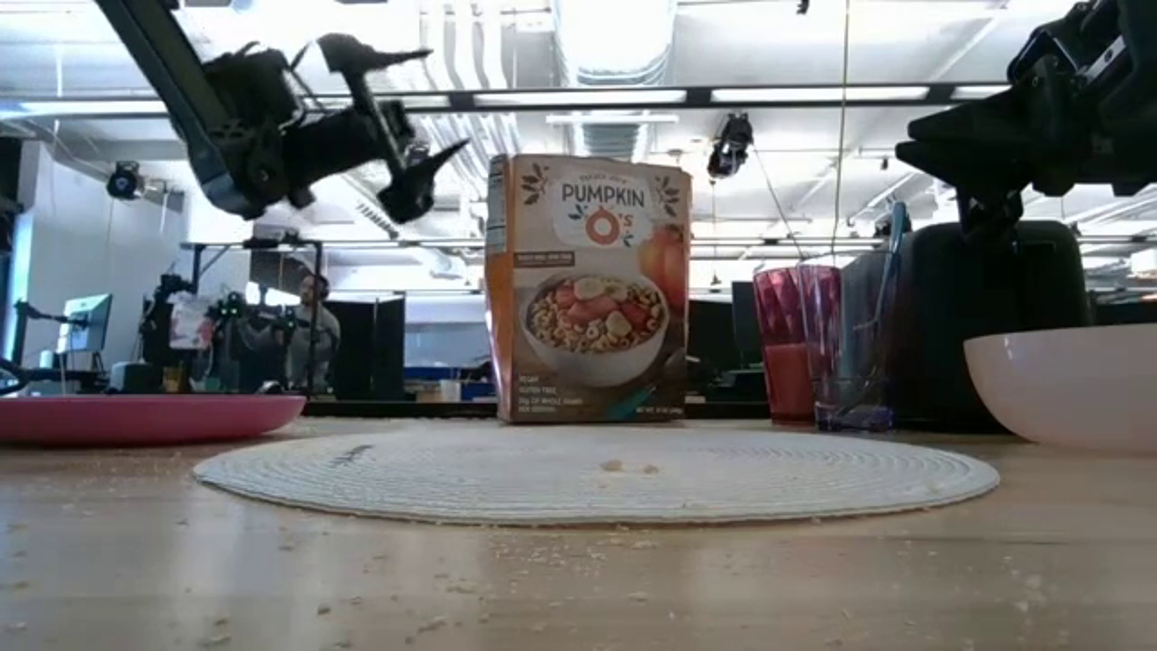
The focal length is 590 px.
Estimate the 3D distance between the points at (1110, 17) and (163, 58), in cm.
67.0
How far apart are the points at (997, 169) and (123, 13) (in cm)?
68.3
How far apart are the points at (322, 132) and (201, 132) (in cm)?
10.2
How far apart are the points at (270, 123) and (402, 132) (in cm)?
13.8
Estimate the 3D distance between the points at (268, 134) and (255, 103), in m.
0.042
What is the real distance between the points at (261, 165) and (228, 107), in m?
0.059
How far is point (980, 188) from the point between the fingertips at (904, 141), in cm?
6.1
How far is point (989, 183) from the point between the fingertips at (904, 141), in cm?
6.3
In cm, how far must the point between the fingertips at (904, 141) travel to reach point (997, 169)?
6.6
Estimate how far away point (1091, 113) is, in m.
0.334
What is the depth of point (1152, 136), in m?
0.347
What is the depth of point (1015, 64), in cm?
41.6
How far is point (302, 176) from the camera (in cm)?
60.9
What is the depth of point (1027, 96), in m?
0.358
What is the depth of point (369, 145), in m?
0.599
